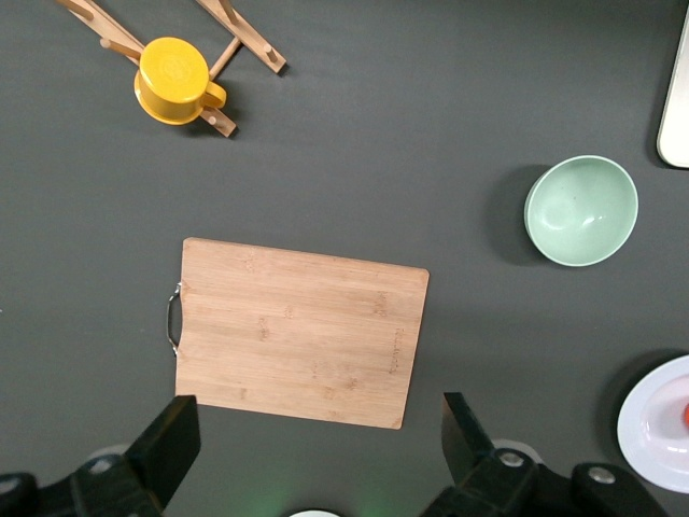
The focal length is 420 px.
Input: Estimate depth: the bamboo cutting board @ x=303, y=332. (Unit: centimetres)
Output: 57.5 centimetres
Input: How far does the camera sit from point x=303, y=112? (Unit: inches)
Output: 20.9 inches
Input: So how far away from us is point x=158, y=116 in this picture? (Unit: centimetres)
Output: 47.4 centimetres
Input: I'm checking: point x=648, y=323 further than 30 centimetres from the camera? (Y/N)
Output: Y
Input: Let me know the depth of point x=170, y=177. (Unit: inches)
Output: 21.5 inches
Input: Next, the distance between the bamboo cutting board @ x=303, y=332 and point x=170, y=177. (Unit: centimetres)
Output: 27.1 centimetres
